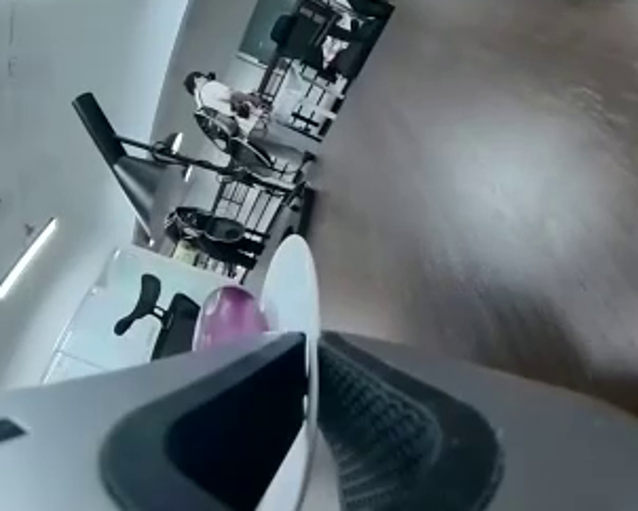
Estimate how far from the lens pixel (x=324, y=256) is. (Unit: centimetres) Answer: Depth: 48 centimetres.
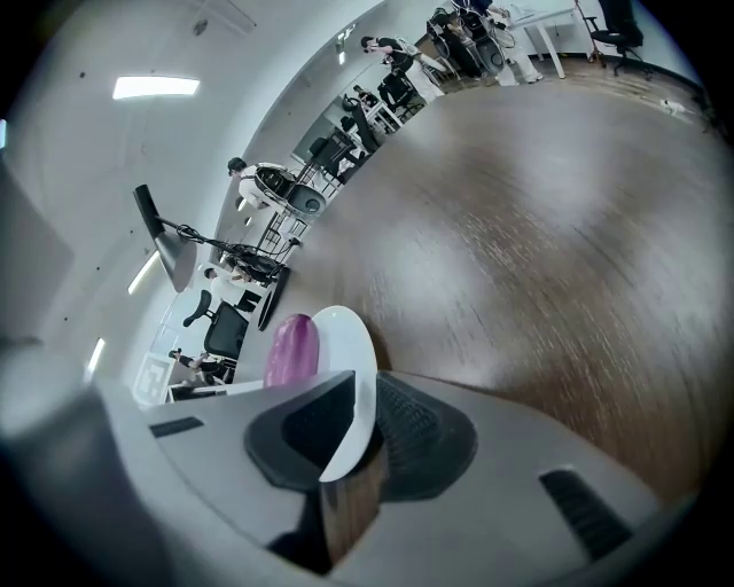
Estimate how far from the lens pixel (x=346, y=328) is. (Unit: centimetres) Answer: Depth: 15 centimetres.
